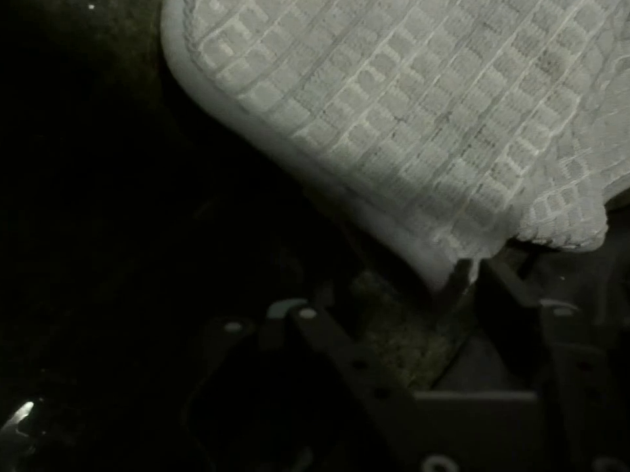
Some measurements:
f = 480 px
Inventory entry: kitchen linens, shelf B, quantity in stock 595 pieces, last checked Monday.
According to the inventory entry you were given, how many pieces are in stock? 595 pieces
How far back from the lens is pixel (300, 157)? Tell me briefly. 7.3 inches from the camera.
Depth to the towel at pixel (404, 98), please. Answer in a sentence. It's roughly 7.8 inches from the lens.
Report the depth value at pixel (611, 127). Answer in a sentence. Its depth is about 13.8 inches.
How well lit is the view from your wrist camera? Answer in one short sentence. The view is very dim, with much of it almost black.
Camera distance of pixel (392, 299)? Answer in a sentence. That's 12.0 inches.
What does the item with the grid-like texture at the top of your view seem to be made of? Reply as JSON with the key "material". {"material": "woven fabric"}
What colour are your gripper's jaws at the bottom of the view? Black or very dark
